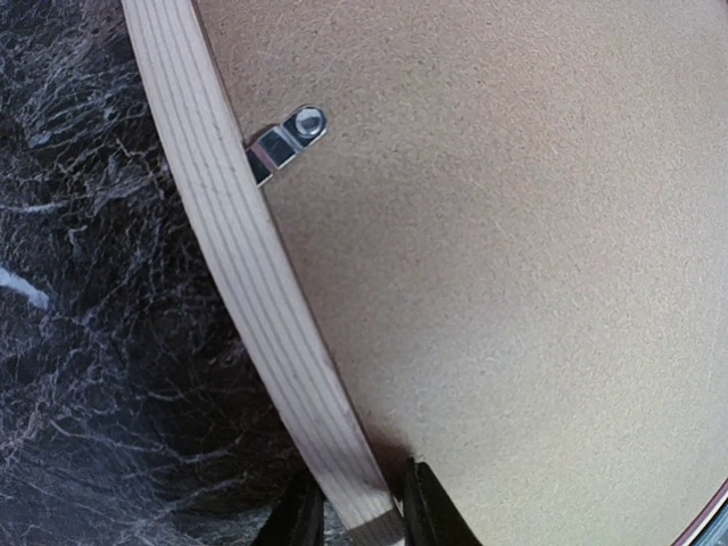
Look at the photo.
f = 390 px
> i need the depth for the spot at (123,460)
Measured from the camera, the spot at (123,460) is 3.4 inches away.
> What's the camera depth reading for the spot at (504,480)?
The depth at the spot at (504,480) is 4.2 inches.
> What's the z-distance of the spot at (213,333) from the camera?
In this image, the depth of the spot at (213,333) is roughly 3.5 inches.
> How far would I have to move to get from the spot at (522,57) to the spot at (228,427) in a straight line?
Going straight from the spot at (522,57) to the spot at (228,427) covers 5.2 inches.
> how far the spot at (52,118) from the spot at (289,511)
A straight line from the spot at (52,118) to the spot at (289,511) would be 4.2 inches long.
